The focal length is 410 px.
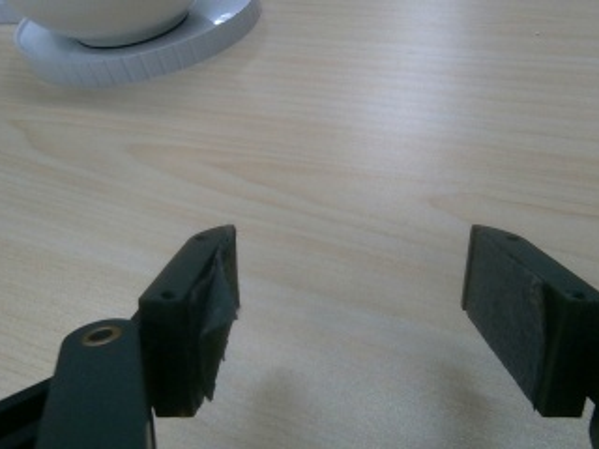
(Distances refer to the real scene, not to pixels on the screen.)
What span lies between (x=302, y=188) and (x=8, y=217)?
131mm

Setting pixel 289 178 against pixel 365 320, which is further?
pixel 289 178

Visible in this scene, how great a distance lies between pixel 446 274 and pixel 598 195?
68 mm

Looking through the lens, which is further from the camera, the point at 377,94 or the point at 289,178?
the point at 377,94

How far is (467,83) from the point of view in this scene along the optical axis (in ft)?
0.664

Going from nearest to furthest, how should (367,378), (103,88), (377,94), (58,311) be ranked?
1. (367,378)
2. (58,311)
3. (377,94)
4. (103,88)

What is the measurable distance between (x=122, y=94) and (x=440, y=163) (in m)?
0.186

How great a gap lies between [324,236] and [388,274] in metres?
0.028

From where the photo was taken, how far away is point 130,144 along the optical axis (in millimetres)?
207

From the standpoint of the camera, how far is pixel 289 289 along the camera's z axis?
0.139m

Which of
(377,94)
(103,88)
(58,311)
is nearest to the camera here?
(58,311)

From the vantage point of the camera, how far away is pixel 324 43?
24.8 centimetres

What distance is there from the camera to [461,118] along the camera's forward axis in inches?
7.29

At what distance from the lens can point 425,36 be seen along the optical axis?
23.8cm

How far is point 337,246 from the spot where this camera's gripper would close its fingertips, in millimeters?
36

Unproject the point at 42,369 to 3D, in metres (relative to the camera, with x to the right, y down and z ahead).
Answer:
(-0.082, 0.047, 0.133)

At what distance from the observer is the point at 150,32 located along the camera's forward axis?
24.8 cm

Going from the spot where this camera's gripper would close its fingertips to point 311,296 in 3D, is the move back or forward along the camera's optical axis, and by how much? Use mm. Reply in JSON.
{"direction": "forward", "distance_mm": 24}

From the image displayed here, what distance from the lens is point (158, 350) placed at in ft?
0.210

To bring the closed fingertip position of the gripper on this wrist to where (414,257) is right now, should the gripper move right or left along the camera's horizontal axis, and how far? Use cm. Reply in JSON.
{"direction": "right", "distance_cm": 2.7}

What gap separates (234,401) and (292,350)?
0.072 ft

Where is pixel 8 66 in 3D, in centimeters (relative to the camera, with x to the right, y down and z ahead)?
(-20.4, -11.1, 29.1)

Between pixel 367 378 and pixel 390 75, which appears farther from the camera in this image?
pixel 390 75

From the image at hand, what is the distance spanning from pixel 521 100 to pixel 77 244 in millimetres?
206

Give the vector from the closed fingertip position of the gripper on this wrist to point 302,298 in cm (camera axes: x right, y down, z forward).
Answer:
(-1.2, 1.8, 2.4)

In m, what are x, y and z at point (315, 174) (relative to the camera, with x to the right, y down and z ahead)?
(0.007, -0.021, 0.174)

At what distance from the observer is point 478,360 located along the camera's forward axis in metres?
0.115
